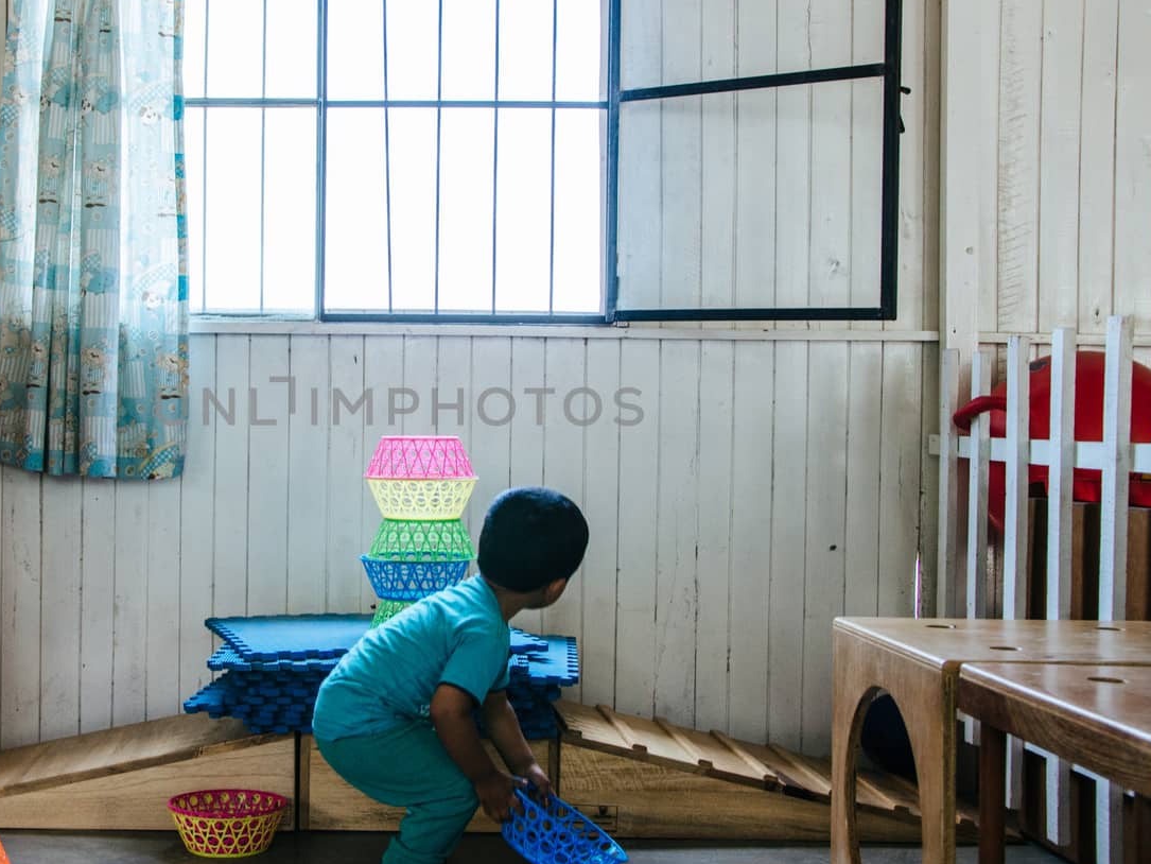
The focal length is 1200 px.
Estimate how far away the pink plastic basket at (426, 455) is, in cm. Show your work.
Edge pixels: (364, 473), (475, 473)
Physical size ~ 31.6 cm
Size in pixels = 475 - 364 = 111 px
Depth = focal length * physical size / size in pixels = 1200 * 31.6 / 111 = 341.6 cm
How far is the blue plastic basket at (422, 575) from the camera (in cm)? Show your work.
Edge pixels: (361, 562), (468, 568)
Physical size ~ 29.9 cm
Size in pixels = sqrt((468 - 361)**2 + (568 - 562)**2) = 107 px
Depth = focal length * physical size / size in pixels = 1200 * 29.9 / 107 = 335.3 cm
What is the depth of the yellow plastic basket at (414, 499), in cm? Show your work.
Edge pixels: (366, 484), (475, 483)
Physical size ~ 31.0 cm
Size in pixels = sqrt((475 - 366)**2 + (484 - 483)**2) = 109 px
Depth = focal length * physical size / size in pixels = 1200 * 31.0 / 109 = 341.3 cm
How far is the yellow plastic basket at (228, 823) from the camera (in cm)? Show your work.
Edge pixels: (167, 807), (288, 807)
Physical size ~ 31.3 cm
Size in pixels = 288 - 167 = 121 px
Depth = focal length * physical size / size in pixels = 1200 * 31.3 / 121 = 310.4 cm
